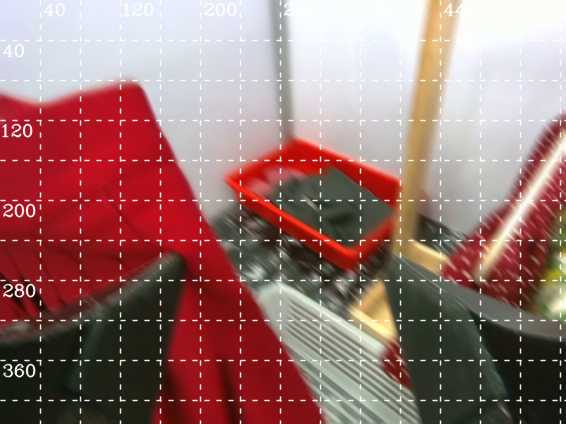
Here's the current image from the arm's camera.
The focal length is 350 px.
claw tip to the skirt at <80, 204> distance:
4 in.
